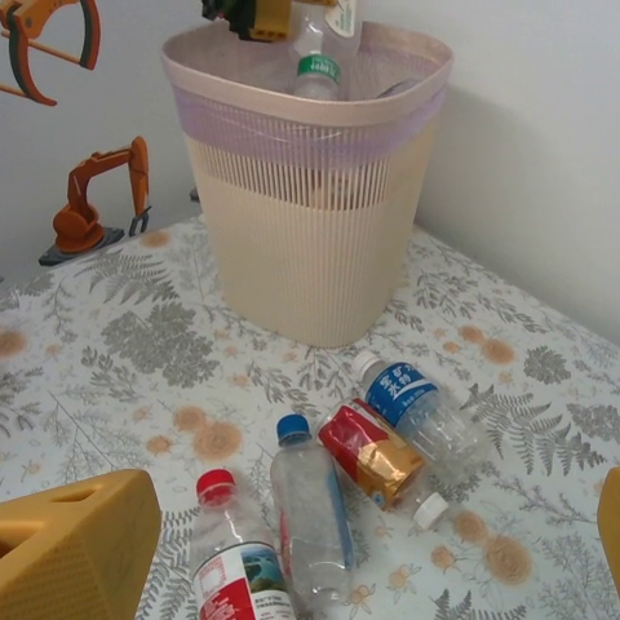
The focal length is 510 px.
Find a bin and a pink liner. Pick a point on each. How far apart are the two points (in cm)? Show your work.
Bin: at (304, 247), depth ≈ 50.0 cm
Pink liner: at (311, 129), depth ≈ 40.6 cm
Gap in the image plane ≈ 8.5 cm
Depth gap = 50.0 − 40.6 = 9.4 cm
Straight-line distance = √(gap in the image plane² + depth gap²) = √(8.5² + 9.4²) = 12.7 cm
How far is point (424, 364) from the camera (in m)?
0.602
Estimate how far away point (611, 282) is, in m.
0.680
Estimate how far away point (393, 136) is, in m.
0.437
